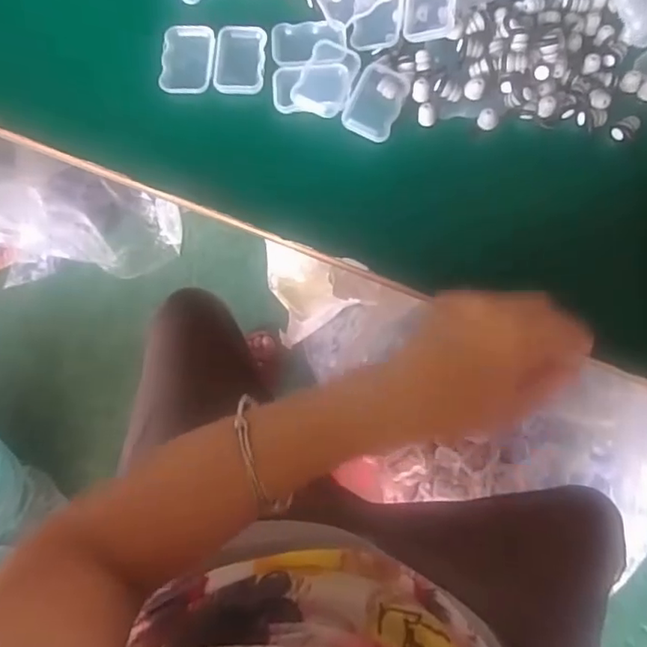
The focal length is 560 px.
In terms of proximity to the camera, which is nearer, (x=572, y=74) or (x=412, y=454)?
(x=572, y=74)

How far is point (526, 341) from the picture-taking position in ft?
0.955

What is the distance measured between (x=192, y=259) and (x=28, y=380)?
0.387 metres

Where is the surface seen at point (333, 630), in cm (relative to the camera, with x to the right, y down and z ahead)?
(0.7, 18.9, 37.2)

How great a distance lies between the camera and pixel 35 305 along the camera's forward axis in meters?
1.123

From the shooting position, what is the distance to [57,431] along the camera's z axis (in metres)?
1.129

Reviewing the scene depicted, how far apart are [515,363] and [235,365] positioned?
0.377 m

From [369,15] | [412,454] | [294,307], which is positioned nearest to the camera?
[369,15]

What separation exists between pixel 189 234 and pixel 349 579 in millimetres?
867

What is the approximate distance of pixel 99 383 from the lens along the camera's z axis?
115.5cm

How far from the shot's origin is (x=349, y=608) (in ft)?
1.266

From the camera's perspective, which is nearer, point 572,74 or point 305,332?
point 572,74

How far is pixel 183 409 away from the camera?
0.572 m

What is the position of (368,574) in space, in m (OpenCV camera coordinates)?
(0.032, 0.173, 0.413)

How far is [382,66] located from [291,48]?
0.075 meters

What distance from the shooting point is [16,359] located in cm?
110.8

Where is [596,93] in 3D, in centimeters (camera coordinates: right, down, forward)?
(19.6, -16.6, 38.4)

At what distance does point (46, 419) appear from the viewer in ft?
3.684

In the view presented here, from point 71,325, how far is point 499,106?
99.6 cm

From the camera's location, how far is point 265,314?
3.815ft

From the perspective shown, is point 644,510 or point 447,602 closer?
point 447,602

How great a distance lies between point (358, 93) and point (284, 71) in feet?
0.194

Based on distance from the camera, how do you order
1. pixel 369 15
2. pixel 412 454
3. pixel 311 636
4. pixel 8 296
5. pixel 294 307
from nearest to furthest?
pixel 311 636 < pixel 369 15 < pixel 412 454 < pixel 294 307 < pixel 8 296
